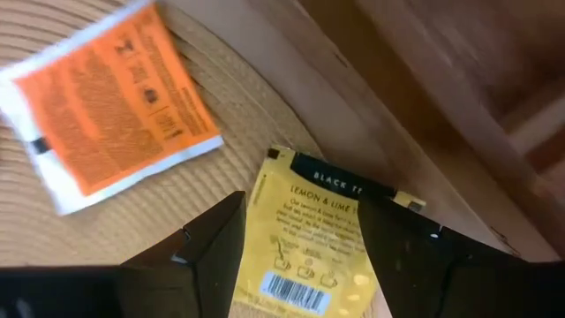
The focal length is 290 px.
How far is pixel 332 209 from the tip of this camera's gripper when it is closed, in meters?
0.015

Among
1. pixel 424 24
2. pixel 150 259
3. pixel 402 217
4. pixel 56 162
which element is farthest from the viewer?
pixel 56 162

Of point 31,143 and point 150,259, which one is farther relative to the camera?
point 31,143

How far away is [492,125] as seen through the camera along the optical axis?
110 millimetres

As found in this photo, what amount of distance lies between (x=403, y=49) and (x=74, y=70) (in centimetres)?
13.2

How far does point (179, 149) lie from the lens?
120 millimetres

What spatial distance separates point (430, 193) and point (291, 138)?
0.063m

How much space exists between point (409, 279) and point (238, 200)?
0.177 feet

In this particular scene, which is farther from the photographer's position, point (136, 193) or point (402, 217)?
point (136, 193)

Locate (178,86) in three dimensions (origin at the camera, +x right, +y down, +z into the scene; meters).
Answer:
(-0.040, -0.029, 0.114)

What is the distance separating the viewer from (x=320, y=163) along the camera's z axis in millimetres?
118

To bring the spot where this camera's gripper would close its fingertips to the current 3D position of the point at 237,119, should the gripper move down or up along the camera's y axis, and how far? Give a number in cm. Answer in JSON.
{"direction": "up", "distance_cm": 3.5}

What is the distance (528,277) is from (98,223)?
15.6cm

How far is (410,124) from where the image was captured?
0.374 ft

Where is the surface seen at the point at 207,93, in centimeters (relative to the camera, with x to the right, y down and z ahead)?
(-3.1, -2.7, 12.0)

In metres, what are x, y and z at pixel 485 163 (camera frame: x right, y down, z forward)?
(0.082, 0.002, 0.114)

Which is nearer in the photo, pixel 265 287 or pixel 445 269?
pixel 445 269

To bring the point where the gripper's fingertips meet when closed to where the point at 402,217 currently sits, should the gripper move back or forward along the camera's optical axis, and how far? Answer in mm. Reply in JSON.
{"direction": "back", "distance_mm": 27}

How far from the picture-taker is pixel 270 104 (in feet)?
0.386

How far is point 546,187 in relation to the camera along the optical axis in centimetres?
11.3

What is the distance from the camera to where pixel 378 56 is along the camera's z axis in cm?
11.0

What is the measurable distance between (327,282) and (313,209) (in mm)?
35

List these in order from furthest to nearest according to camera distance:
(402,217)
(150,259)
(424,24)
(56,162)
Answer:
(56,162)
(424,24)
(402,217)
(150,259)

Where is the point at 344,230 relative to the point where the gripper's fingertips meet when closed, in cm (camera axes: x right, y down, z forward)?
(1.6, 1.2, 1.2)

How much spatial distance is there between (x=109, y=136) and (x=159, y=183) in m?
0.029

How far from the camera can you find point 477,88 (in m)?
0.107

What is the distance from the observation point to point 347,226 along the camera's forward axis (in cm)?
12.0
